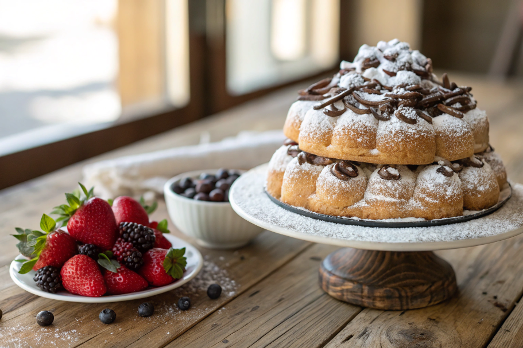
What's the real length of the blackberry at (138, 235), longest dimension? -> Approximately 1.3 in
Give your best guess for how wide the white ceramic bowl is. -> Approximately 3.8 in
Let me know the length of the white plate at (133, 296). -> Approximately 6.0 in
I need the width of the strawberry at (89, 219). -> Approximately 1.6 in
Is the white cloth napkin farther from the camera than the blackberry at (138, 235), or is it the other way around? -> The white cloth napkin
Estimate, in the real 3D scene, the distance from the strawberry at (89, 219) to the white plate at (133, 296). -> Approximately 2.9 in
